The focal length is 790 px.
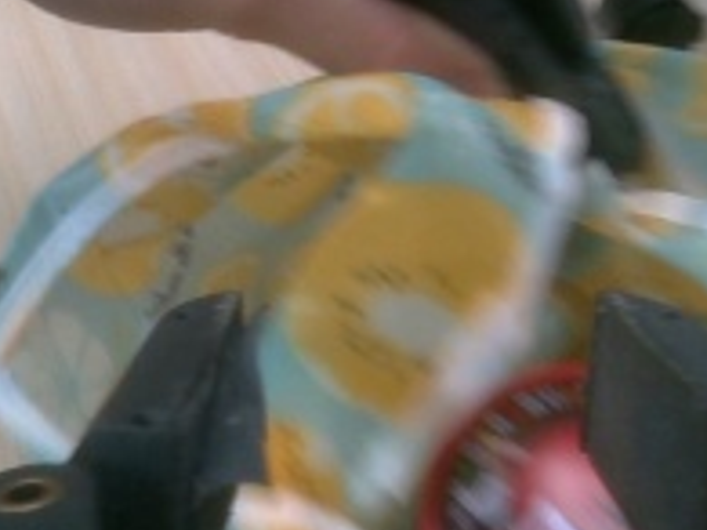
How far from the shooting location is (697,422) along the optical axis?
0.251 feet

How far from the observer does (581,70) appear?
213mm

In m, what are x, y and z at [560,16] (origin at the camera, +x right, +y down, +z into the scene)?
(0.053, -0.064, 0.206)

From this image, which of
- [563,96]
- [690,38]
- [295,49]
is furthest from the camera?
[690,38]

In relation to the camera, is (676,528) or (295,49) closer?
(676,528)

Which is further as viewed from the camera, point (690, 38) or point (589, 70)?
point (690, 38)

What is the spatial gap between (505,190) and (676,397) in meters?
0.090

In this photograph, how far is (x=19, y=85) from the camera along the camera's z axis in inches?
13.90

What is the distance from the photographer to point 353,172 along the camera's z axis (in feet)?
0.565

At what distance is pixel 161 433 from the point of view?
2.80 inches

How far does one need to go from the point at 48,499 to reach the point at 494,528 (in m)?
0.103

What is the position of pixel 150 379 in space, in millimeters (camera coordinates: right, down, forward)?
(-21, 12, 81)

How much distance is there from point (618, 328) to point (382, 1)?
9.4 cm

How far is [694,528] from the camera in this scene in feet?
0.248

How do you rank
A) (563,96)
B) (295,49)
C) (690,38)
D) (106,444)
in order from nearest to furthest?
1. (106,444)
2. (295,49)
3. (563,96)
4. (690,38)

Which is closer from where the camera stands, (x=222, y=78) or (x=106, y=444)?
(x=106, y=444)

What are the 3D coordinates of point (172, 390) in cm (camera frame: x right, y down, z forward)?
(-1.8, 1.3, 7.9)

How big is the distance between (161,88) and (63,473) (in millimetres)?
296

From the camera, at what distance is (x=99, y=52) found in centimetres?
36.2

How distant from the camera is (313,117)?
173 millimetres

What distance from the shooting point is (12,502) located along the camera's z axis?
0.218 feet
